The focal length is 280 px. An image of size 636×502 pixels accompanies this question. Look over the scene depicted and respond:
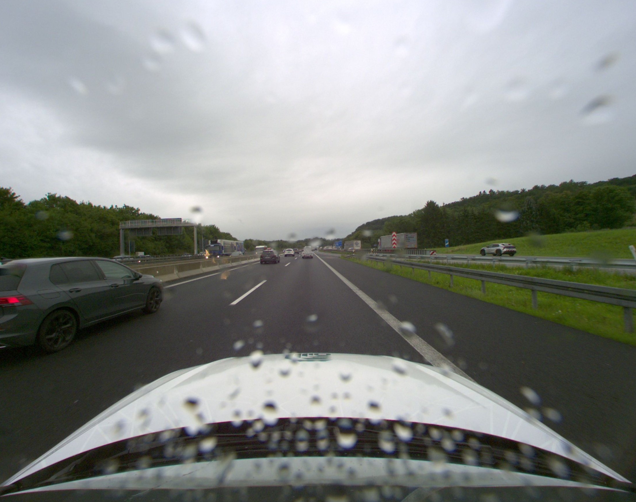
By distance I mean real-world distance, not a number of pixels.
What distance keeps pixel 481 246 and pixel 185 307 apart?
5346 centimetres

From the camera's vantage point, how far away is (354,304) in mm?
7694

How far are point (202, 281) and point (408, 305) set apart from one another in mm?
9967

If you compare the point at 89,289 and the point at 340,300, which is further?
the point at 340,300

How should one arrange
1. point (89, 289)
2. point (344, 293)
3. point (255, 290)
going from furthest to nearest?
point (255, 290) > point (344, 293) > point (89, 289)

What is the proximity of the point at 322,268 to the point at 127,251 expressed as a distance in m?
60.8

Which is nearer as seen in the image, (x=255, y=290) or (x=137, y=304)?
(x=137, y=304)

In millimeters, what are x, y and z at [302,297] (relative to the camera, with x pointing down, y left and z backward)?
(1439, 499, -8808)

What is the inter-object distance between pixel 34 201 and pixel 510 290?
209ft

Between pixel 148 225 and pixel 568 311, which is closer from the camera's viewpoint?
pixel 568 311

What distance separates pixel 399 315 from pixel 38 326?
645 cm

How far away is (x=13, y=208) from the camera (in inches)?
1657

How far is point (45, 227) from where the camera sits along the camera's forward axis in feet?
151

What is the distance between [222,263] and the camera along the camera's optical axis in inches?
895

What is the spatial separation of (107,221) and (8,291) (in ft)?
241

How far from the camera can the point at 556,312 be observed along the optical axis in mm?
6181

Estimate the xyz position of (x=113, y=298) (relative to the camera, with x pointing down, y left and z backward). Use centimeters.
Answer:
(93, 403, -532)

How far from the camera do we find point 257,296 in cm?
899

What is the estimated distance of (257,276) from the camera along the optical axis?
16.1m

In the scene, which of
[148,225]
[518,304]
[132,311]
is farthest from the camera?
[148,225]

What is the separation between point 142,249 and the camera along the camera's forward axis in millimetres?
70464

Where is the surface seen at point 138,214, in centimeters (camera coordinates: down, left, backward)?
(-1009, 5010, -7529)

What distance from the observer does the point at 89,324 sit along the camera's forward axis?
15.6ft
